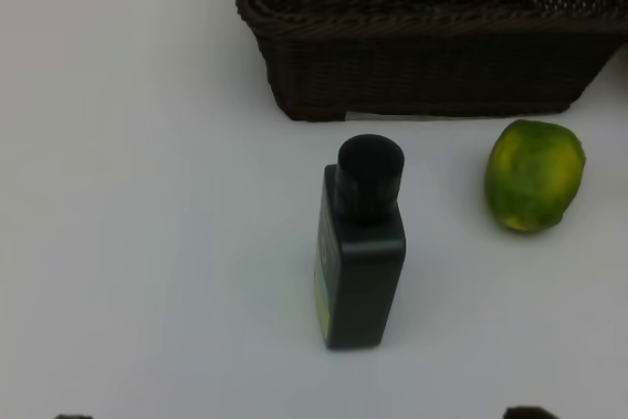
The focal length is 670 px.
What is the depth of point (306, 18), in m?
0.441
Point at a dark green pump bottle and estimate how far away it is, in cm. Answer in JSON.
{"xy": [360, 232], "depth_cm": 33.5}
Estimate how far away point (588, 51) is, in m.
0.472
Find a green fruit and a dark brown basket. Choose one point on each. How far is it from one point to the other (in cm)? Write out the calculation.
Green fruit: at (537, 159), depth ~ 43.5 cm
Dark brown basket: at (430, 58), depth ~ 47.3 cm
Offset in the image plane ~ 9.8 cm
Depth offset = 47.3 - 43.5 = 3.8 cm
Distance = sqrt(offset in the image plane**2 + depth offset**2) = sqrt(9.8**2 + 3.8**2) = 10.5 cm
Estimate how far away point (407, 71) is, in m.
0.484
